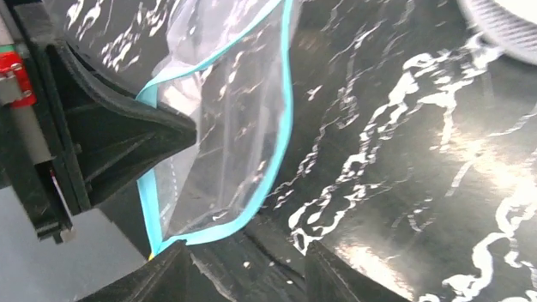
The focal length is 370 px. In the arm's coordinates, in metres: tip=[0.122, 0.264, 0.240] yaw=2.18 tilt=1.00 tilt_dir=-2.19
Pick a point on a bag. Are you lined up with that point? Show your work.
Bag: at (220, 79)
Going straight down, the gripper lands at: (360, 226)
Offset right in the image: about -0.151 m
Offset up in the image: about 0.169 m
Image right, in the arm's axes = (cos(yaw), sin(yaw)) = (cos(2.18), sin(2.18)) = (-0.572, 0.820)
Image up, in the arm's axes = (-sin(yaw), cos(yaw)) = (-0.820, -0.572)
Move = offset right * image right + offset up * image up = -0.151 * (-0.572, 0.820) + 0.169 * (-0.820, -0.572) = (-0.052, -0.220) m
Goal = tip + move = (0.122, 0.264) + (-0.052, -0.220) = (0.070, 0.044) m
Distance to move = sqrt((-0.052)^2 + (-0.220)^2) = 0.226 m
Lined up (within 0.02 m)? 0.226 >= 0.02, so no
